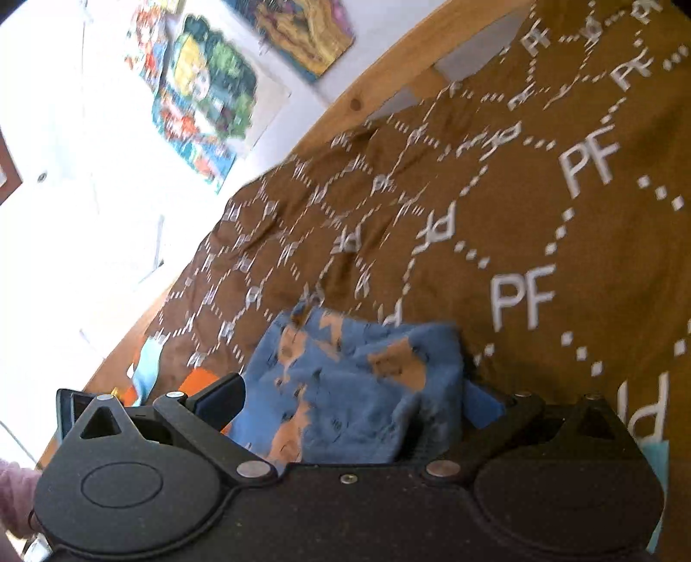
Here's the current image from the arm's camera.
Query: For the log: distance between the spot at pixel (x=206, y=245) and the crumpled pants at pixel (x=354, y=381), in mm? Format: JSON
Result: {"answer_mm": 453}
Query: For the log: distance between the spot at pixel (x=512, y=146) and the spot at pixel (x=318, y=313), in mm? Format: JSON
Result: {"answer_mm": 200}
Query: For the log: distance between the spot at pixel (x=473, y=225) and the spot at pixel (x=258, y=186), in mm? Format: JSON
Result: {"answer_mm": 459}
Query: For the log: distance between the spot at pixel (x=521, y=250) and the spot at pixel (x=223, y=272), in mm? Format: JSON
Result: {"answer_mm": 421}
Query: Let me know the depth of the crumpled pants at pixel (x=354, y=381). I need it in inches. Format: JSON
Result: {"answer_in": 6.4}
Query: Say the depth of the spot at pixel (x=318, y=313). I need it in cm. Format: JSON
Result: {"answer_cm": 27.8}
